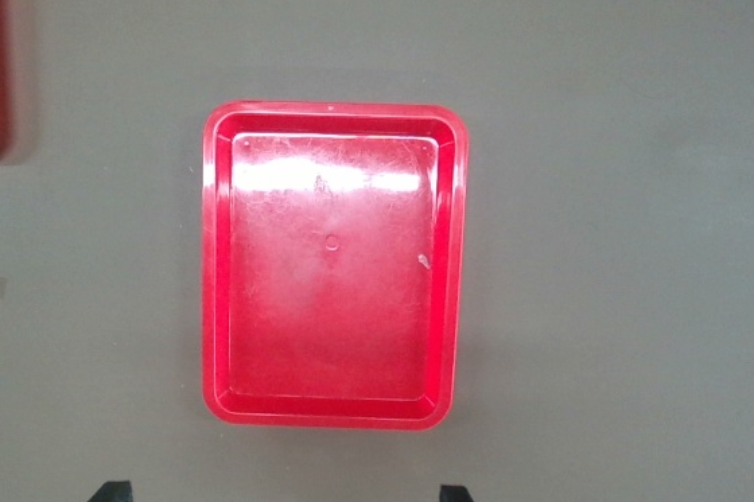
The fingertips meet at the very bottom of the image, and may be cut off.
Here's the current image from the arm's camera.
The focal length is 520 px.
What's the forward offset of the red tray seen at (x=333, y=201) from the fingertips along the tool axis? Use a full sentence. The gripper's remaining advance to be level with the red tray seen at (x=333, y=201) is 40.4 cm.
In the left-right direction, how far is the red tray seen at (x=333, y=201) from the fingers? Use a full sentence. The off-center distance of the red tray seen at (x=333, y=201) from the gripper centerline is 2.2 cm to the right.
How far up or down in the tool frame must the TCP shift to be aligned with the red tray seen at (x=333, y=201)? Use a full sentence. The TCP, moving up or down in gripper coordinates to center on the red tray seen at (x=333, y=201), needs to go 12.6 cm up.
